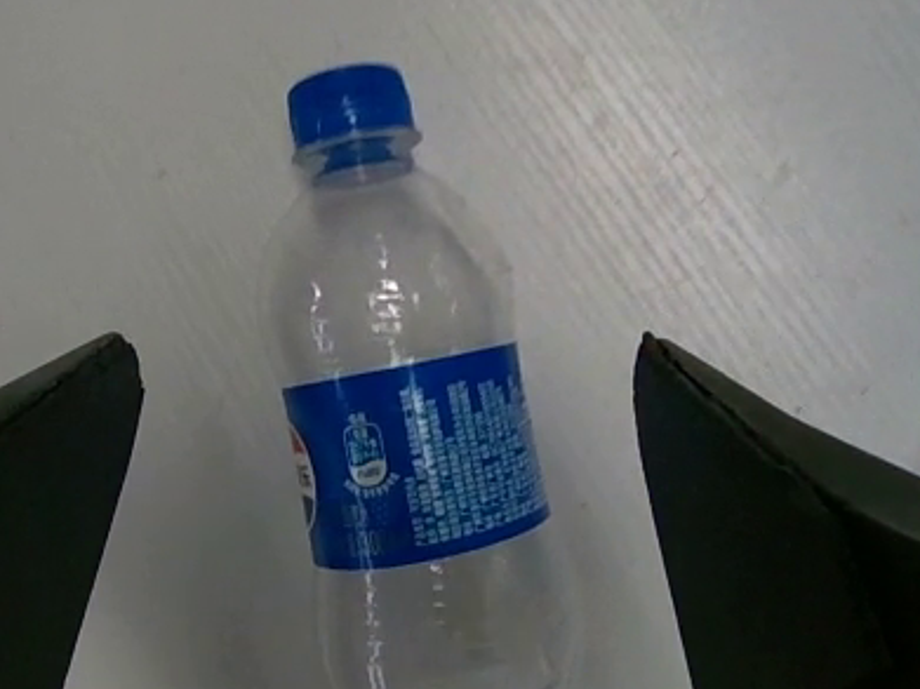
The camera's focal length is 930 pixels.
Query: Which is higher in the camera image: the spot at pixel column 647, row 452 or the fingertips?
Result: The fingertips are higher in the camera image.
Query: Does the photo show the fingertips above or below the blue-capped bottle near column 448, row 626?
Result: The fingertips appear above the blue-capped bottle near column 448, row 626 in the photo.
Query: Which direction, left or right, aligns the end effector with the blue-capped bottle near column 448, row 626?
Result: In the photo, the blue-capped bottle near column 448, row 626 is found to the right of the gripper.
